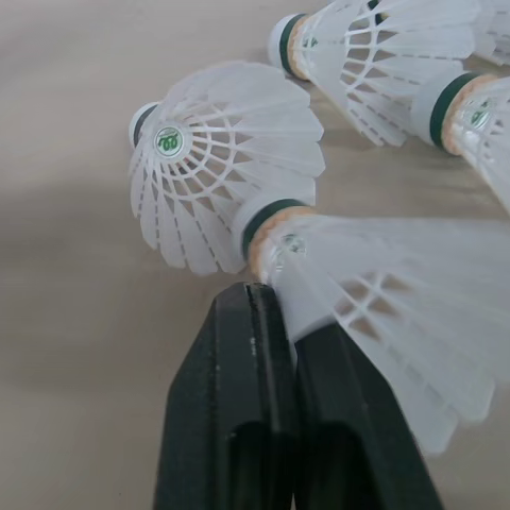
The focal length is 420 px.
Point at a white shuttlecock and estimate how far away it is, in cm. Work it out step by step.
Pixel: (233, 133)
Edges: (143, 235), (298, 87)
Size in pixels = sqrt((298 - 143)**2 + (235 - 87)**2) = 214 px
True size ~ 6.7 cm
Depth = focal length * true size / size in pixels = 420 * 6.7 / 214 = 13.1 cm
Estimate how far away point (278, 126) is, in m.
0.135
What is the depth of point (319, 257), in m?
0.091
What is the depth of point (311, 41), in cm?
16.4
